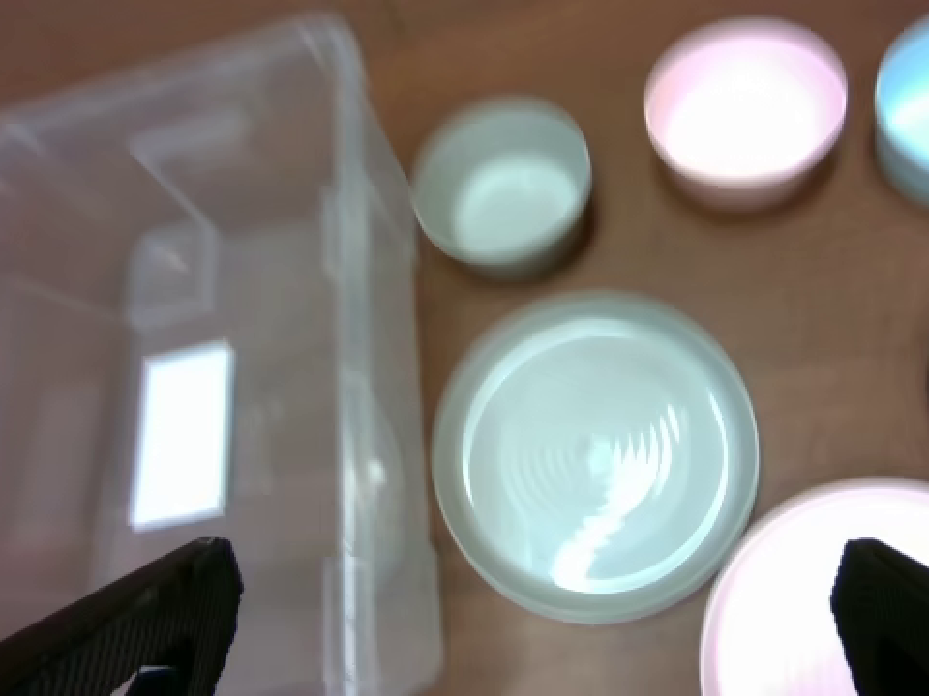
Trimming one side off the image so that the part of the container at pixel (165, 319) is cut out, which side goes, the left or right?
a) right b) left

b)

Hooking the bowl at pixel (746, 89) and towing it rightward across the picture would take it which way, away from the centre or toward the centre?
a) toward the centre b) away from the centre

b)

